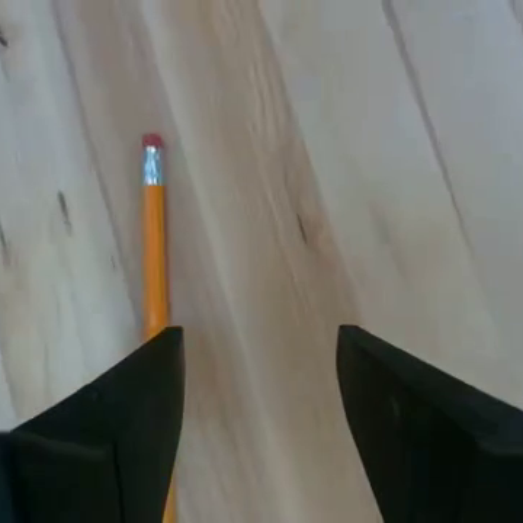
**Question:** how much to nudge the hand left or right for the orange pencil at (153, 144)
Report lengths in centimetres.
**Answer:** Close to 3.6 centimetres left.

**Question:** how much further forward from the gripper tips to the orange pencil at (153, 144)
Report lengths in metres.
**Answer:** Estimated 0.085 metres.

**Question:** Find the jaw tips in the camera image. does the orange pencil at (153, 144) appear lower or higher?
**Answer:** The orange pencil at (153, 144) is higher in the camera image.

